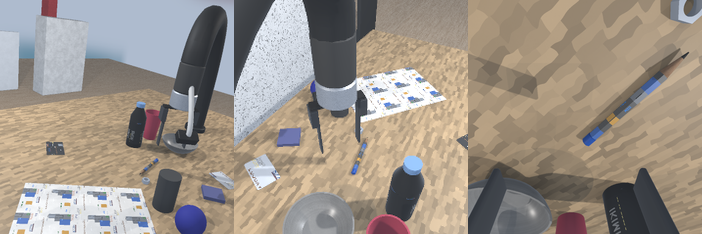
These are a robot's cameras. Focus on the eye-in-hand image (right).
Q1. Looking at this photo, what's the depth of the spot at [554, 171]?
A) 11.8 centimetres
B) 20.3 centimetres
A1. B)

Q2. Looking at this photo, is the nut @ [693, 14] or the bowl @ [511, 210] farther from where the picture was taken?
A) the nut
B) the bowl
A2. B)

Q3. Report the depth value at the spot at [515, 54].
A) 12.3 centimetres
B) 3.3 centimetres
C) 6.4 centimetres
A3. A)

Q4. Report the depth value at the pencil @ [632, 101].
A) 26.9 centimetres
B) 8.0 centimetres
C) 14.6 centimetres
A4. C)

